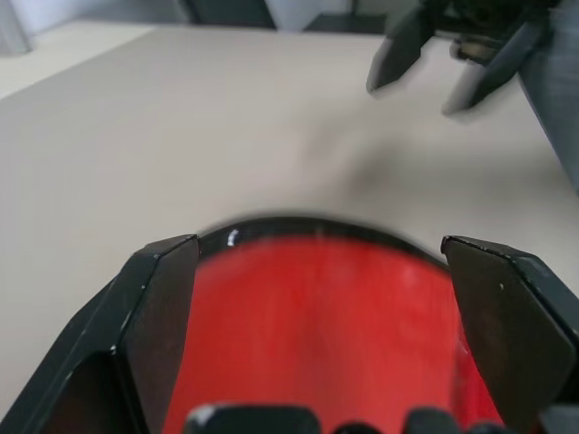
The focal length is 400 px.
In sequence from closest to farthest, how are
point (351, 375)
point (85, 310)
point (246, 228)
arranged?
point (85, 310)
point (351, 375)
point (246, 228)

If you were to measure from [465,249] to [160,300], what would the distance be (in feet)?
0.225

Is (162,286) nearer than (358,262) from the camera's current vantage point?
Yes

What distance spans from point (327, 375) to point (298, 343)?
0.022 metres

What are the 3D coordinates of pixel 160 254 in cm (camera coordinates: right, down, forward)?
(-2.5, 0.7, 7.6)

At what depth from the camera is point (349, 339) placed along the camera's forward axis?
191 millimetres

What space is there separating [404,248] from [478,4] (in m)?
0.148

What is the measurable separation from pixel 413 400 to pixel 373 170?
189mm

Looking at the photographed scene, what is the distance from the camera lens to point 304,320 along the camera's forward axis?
0.663 feet

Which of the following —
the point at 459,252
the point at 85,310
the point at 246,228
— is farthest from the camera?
the point at 246,228

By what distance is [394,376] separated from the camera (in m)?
0.174

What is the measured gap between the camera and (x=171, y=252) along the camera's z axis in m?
0.080

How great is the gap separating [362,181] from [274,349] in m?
0.158

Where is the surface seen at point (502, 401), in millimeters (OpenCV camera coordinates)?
(41, 36, 74)

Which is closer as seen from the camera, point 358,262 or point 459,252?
point 459,252

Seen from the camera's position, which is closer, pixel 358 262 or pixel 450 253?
pixel 450 253

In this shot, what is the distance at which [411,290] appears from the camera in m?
0.208

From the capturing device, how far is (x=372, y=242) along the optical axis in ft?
0.784

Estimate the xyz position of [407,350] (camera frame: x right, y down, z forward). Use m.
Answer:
(0.056, 0.063, 0.183)

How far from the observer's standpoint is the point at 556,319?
61 mm

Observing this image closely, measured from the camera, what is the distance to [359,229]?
0.818ft

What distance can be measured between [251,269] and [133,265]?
159 millimetres

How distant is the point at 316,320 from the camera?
201mm
